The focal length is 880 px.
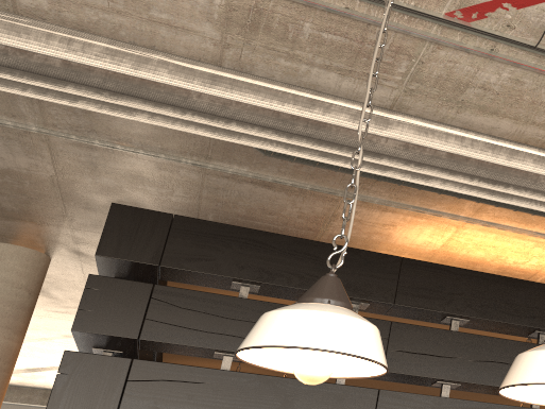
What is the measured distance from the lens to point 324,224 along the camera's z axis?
20.4ft

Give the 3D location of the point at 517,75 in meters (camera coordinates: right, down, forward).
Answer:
(0.99, -0.56, 3.83)

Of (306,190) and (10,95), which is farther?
(306,190)

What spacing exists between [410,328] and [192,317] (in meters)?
1.12

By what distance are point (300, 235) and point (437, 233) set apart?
3.24ft

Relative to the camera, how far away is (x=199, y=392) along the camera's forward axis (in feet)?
16.7

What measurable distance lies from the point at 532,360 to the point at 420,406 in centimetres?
290

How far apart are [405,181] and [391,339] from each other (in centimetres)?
120

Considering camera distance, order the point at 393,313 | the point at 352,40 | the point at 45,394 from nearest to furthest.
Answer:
1. the point at 352,40
2. the point at 393,313
3. the point at 45,394

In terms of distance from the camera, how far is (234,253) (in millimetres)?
5318

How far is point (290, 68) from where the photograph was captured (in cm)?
427

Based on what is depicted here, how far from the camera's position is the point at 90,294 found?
5193 millimetres

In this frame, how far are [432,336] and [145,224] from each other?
1.62 m

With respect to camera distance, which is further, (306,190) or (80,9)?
(306,190)

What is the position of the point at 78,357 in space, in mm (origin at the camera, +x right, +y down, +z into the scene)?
(-859, 739, 5095)

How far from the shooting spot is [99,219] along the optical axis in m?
6.92

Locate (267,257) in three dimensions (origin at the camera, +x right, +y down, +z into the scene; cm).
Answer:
(-2, 29, 533)

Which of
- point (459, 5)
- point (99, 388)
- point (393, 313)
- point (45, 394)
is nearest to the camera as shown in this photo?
point (459, 5)

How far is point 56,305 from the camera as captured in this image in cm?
970

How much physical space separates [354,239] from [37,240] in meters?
2.42

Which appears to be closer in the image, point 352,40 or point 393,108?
point 352,40

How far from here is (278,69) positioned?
14.1ft

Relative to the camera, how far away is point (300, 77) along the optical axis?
14.2 ft
